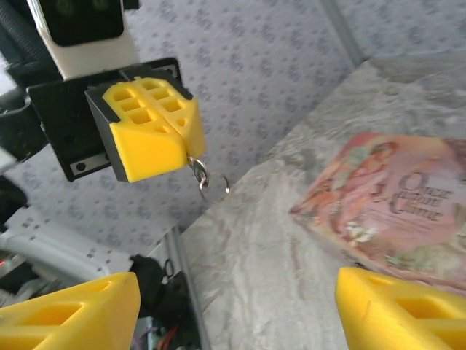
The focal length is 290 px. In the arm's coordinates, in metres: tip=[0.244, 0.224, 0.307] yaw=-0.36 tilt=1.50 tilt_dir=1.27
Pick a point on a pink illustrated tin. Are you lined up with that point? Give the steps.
Pink illustrated tin: pixel (386, 207)
Where the gripper would land, going straight down: below the image
Error right in the image ~ 0.069 m
Error up in the image ~ 0.198 m
Image right, in the arm's axes = (cos(yaw), sin(yaw)) = (cos(-0.36), sin(-0.36)) = (0.936, -0.352)
Image up, in the arm's axes = (-sin(yaw), cos(yaw)) = (0.352, 0.936)
Move = error right * image right + error up * image up = 0.069 * (0.936, -0.352) + 0.198 * (0.352, 0.936) = (0.134, 0.161) m
Target = tip + move = (0.244, 0.224) + (0.134, 0.161) = (0.378, 0.385) m
Length of the move = sqrt(0.134**2 + 0.161**2) = 0.209 m
Lined up (within 0.02 m)? 0.209 >= 0.02, so no
